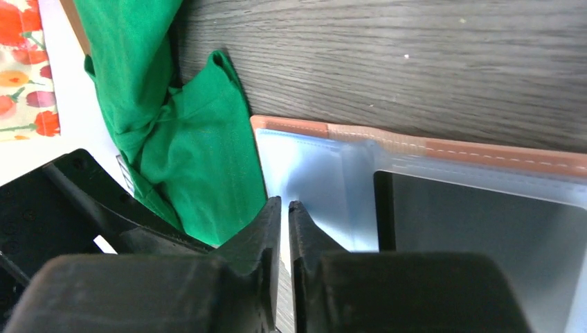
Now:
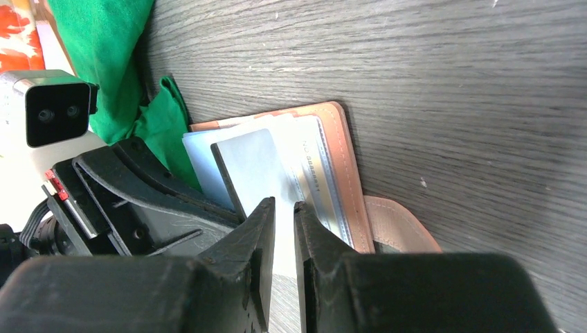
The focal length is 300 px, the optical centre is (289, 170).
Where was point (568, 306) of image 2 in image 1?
out of view
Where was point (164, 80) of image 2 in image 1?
[215, 55]
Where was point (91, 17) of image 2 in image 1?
out of view
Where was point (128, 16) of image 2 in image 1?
out of view
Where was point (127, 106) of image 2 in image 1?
[155, 88]
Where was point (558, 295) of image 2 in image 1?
out of view
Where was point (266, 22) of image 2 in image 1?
out of view
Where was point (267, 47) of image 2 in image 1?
[470, 25]
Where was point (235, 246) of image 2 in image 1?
on the gripper
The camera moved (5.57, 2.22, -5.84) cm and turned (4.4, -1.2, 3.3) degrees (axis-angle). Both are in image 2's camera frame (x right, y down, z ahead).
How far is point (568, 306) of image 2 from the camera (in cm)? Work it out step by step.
Same point in image 1: out of view, so can't triangulate
Depth by eye ~ 8.4 cm
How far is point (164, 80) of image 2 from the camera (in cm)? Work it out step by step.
Same point in image 1: (215, 55)
Lens distortion: small
With the camera's turn undone = (215, 55) rotated by (-4.4, 1.2, -3.3) degrees = (218, 85)
Parallax in x = 218 - 164 = 54 px
Pixels from centre = 218 - 289 = -71 px
Depth = (focal length * move right - pixels from centre * move ahead) / parallax = (300 * 5.57 - (-71) * (-5.84)) / 54 = (1671 - 414.64) / 54 = 1256.36 / 54 = 23.3 cm
